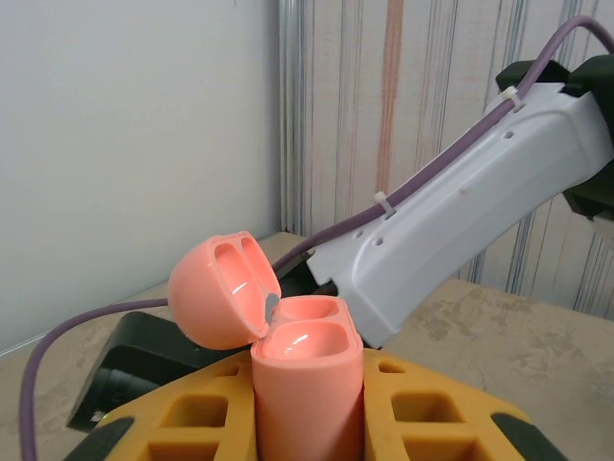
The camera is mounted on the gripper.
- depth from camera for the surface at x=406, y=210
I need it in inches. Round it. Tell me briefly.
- The z-distance from the camera to the surface at x=406, y=210 is 9 inches.
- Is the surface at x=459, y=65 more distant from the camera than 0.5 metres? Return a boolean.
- true
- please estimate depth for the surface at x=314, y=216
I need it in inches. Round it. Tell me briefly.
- The estimated depth of the surface at x=314, y=216 from the camera is 41 inches.
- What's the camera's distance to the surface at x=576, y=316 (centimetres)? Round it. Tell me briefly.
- In this image, the depth of the surface at x=576, y=316 is roughly 65 centimetres.
